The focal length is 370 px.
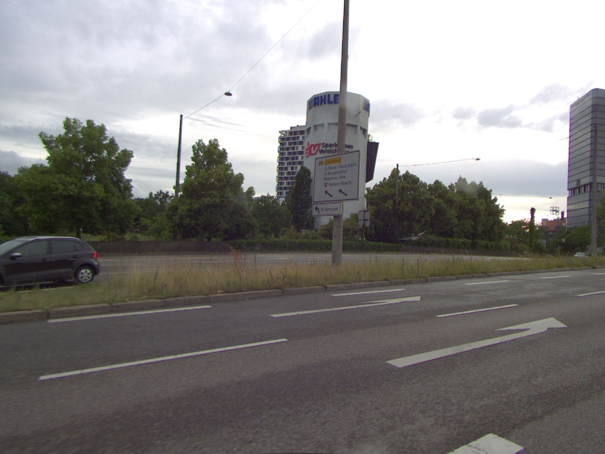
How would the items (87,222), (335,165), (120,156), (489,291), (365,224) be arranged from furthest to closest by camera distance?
(365,224) → (120,156) → (87,222) → (335,165) → (489,291)

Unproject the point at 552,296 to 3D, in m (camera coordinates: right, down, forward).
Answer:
(6.33, 1.70, 9.51)

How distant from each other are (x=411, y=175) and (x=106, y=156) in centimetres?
3788

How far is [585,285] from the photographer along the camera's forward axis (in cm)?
1212

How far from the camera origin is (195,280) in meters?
9.86

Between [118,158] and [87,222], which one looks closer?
[87,222]

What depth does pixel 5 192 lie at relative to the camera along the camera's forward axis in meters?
78.7

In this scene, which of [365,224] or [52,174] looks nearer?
[52,174]

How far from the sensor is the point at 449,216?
5569 centimetres

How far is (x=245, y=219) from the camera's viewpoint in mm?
33977

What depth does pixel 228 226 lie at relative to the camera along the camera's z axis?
33361mm

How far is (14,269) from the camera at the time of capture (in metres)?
9.97

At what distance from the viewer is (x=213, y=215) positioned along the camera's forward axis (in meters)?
31.1

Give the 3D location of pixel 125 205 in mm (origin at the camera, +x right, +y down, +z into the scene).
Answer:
(-13608, -1605, 28424)

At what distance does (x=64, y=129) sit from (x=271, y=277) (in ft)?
82.1

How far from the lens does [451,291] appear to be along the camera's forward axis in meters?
10.2

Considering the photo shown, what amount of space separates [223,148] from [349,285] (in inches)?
973

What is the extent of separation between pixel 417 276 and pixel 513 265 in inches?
346

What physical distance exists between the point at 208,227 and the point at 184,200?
9.46 feet

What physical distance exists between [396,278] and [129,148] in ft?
83.7

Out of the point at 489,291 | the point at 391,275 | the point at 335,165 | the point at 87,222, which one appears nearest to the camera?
the point at 489,291

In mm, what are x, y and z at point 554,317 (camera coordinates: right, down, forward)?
(4617, 1601, 6867)

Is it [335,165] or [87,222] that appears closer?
[335,165]
